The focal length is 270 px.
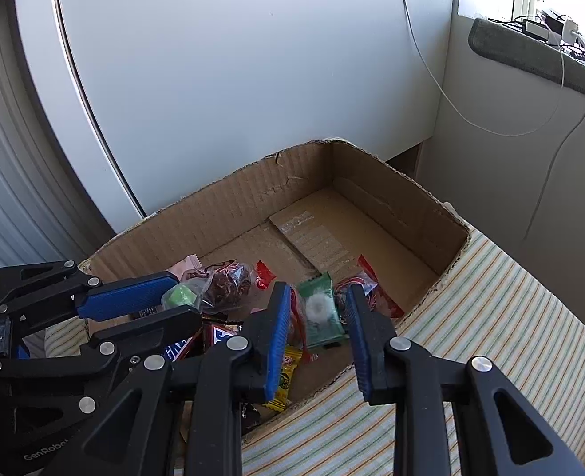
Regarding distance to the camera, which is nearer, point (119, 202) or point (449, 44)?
point (119, 202)

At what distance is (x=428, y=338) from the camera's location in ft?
0.589

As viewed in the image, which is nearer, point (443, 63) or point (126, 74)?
point (126, 74)

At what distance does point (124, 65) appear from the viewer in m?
0.180

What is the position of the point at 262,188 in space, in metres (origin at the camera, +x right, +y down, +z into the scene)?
(-0.028, -0.046, 0.249)

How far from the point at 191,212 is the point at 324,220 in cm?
12.3

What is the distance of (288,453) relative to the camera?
13.9cm

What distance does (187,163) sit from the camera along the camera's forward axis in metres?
0.293

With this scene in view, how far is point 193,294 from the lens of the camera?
12.8 cm

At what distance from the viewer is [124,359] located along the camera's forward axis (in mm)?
88

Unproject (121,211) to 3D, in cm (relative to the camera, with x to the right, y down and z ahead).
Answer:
(-19.6, -2.7, 26.8)

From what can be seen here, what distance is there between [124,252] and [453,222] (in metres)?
0.259

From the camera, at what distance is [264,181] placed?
0.813 feet

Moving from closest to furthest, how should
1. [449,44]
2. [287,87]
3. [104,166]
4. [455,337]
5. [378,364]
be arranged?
[378,364] < [455,337] < [104,166] < [287,87] < [449,44]

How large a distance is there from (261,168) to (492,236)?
0.584m

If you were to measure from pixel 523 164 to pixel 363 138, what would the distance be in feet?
1.114

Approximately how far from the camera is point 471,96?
0.419 m

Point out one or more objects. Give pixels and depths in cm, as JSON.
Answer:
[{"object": "cardboard box", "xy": [233, 209], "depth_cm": 24.2}, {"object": "large white panel", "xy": [233, 53], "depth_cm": 23.6}, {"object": "striped cloth", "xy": [503, 320], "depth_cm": 17.3}]
